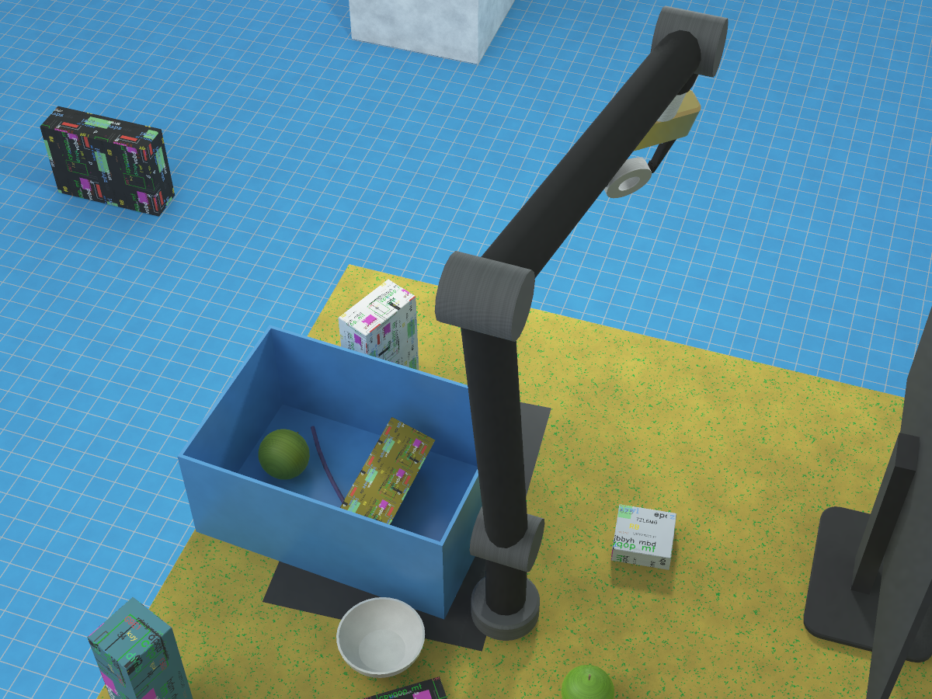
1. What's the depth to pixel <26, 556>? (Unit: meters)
Approx. 2.90 m.
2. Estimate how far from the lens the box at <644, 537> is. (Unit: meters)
Approx. 1.92 m.
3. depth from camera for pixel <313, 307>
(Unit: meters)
Approx. 3.40 m.
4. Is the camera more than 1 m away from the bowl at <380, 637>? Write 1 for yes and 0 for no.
1
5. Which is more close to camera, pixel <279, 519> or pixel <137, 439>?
Pixel <279, 519>.
